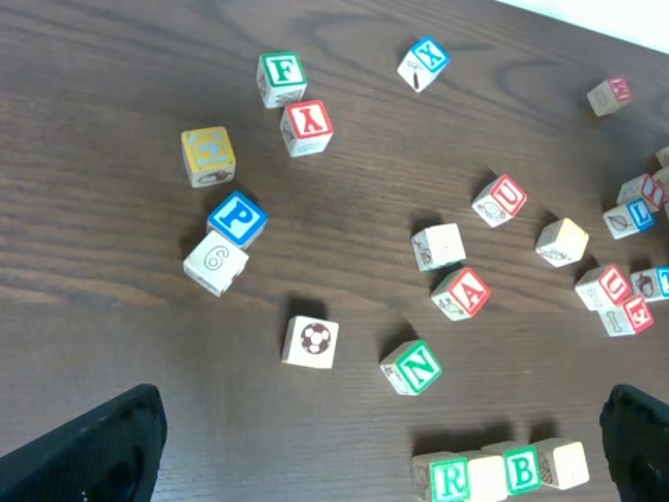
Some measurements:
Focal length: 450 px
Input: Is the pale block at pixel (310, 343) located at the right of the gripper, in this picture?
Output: No
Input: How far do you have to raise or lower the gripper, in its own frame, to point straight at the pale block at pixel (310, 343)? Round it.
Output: Down 5 inches
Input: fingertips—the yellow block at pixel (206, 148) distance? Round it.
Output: Around 11 inches
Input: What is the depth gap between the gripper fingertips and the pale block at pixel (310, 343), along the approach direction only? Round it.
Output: Around 7 inches
